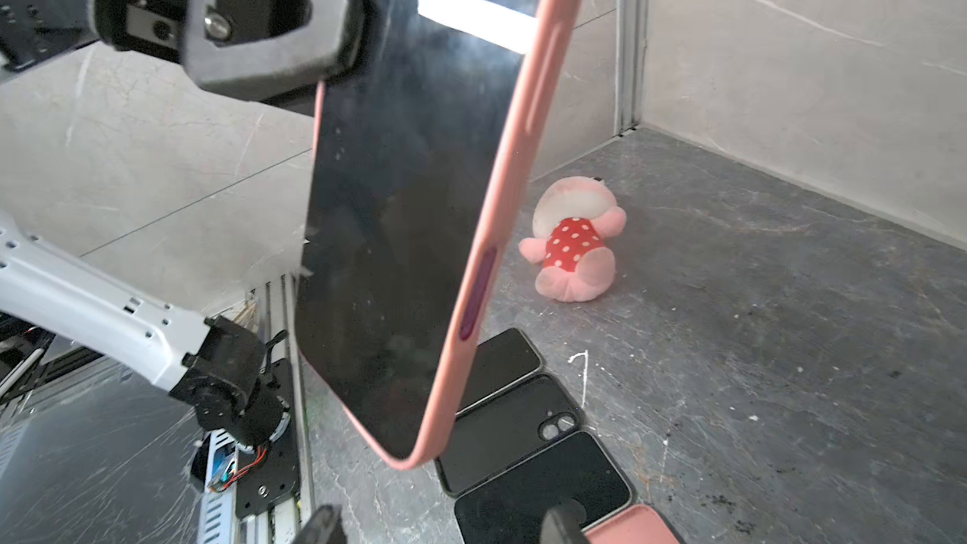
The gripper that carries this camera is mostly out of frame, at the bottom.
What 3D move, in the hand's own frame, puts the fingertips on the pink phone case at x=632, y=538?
Right by 0.148 m, then down by 0.214 m, then forward by 0.141 m
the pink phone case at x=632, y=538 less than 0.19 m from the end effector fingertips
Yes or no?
No
